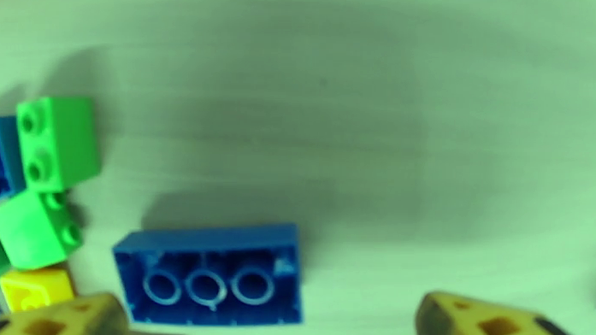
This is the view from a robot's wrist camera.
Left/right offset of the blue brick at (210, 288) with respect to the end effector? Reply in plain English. Should be 2.4 cm left.
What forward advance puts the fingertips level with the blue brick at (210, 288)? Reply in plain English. 1.9 cm along the approach axis.
